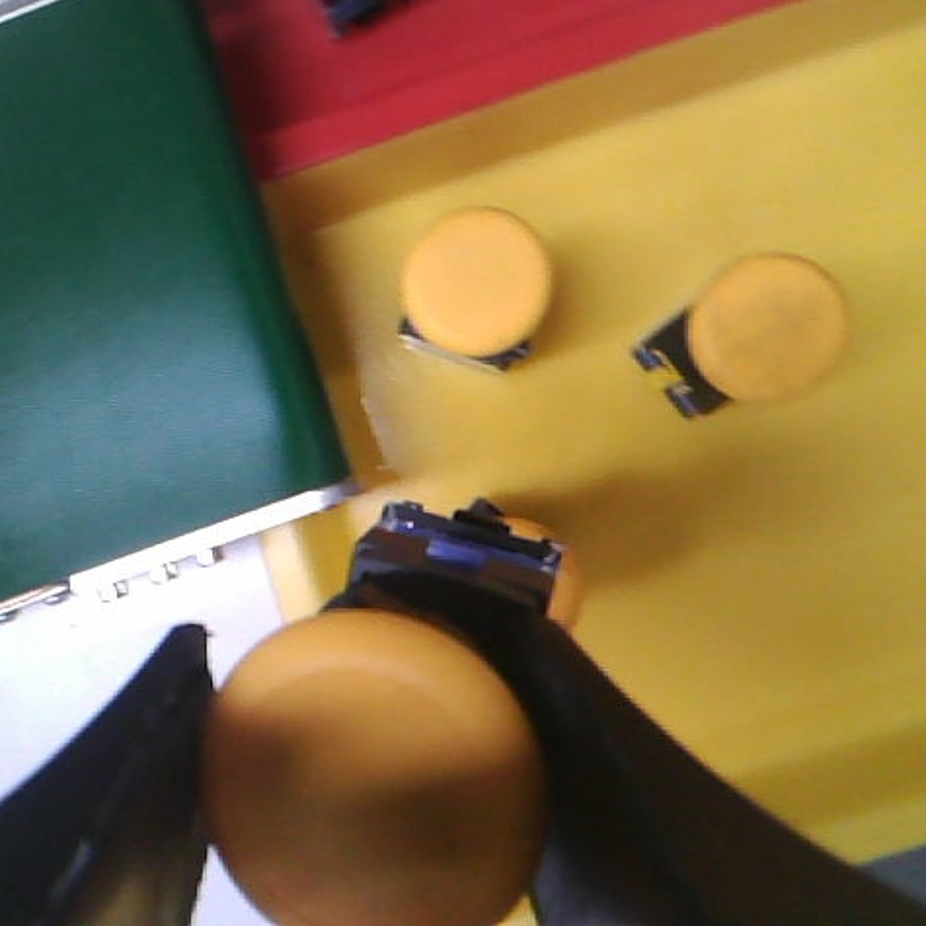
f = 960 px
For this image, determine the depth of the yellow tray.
0.310 m
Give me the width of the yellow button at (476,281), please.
0.037 m
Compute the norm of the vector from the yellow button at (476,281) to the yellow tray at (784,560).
0.148 m
